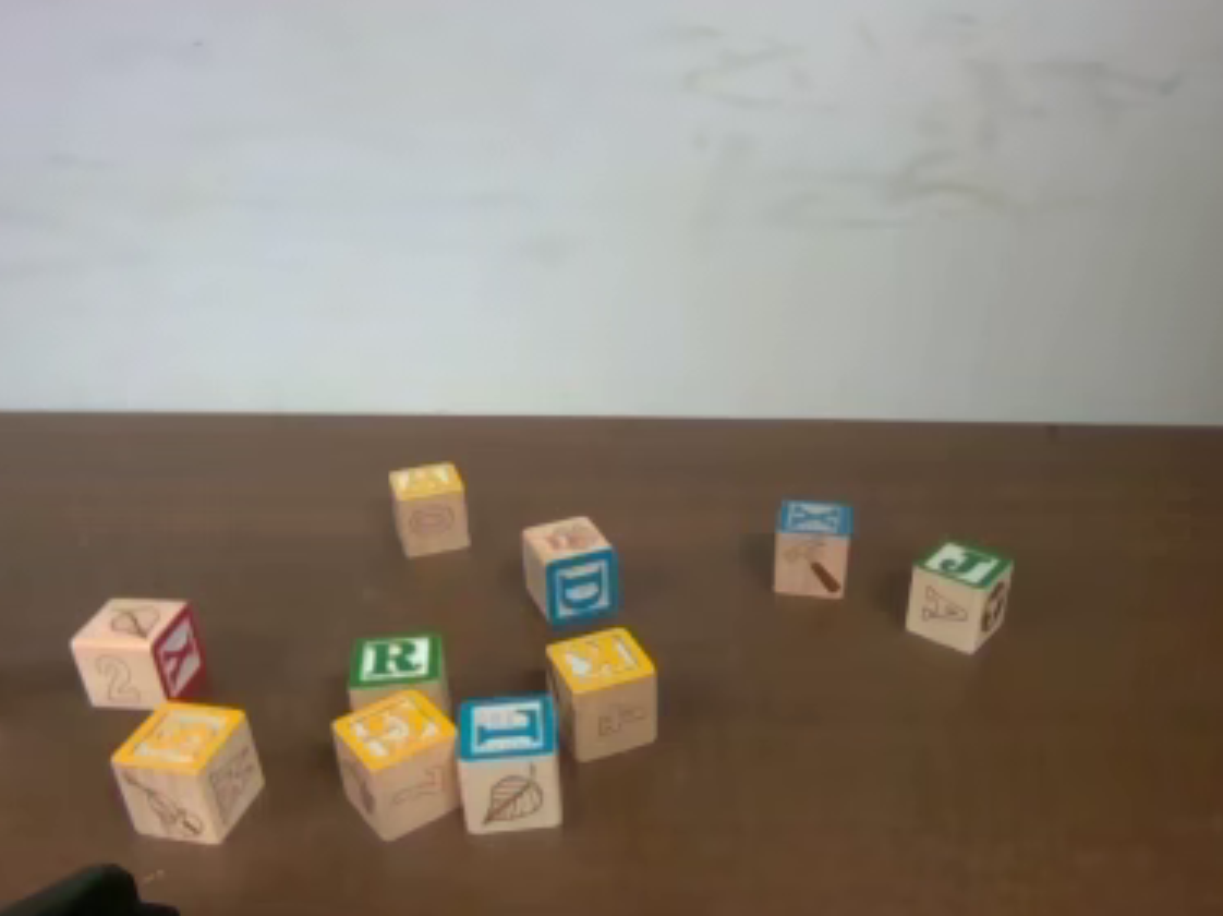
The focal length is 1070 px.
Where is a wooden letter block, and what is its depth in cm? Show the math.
Pixel: (600, 675)
Edge pixels: (591, 637), (622, 751)
Size in pixels = sqrt((622 - 591)^2 + (751 - 637)^2) = 118 px
Actual size ≈ 4.1 cm
Depth = focal length * actual size / size in pixels = 1070 * 4.1 / 118 = 37.2 cm
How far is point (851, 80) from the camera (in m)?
0.553
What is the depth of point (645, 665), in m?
0.368
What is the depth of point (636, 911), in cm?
31.2
